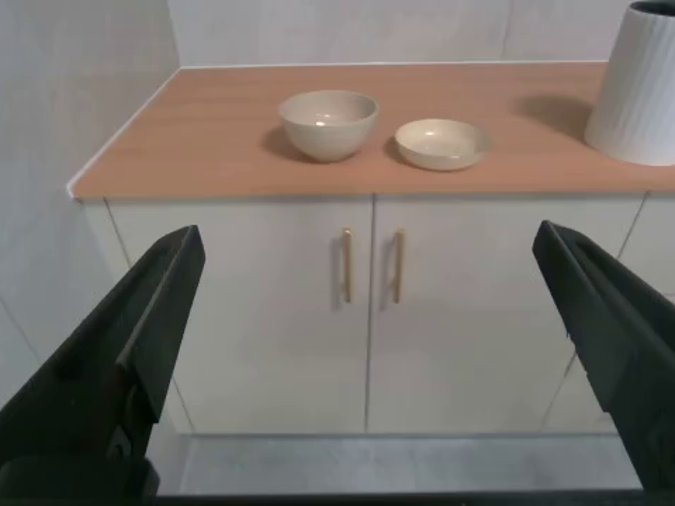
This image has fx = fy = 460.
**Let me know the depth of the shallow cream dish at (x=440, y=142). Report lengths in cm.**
roughly 71.0 centimetres

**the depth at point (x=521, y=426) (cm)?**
roughly 100.8 centimetres

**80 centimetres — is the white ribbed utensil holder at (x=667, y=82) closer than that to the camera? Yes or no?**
yes

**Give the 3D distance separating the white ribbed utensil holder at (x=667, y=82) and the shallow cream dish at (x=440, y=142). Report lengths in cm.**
roughly 29.6 centimetres

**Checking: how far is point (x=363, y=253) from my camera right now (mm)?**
roughly 714 millimetres

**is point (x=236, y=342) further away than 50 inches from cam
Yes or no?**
no

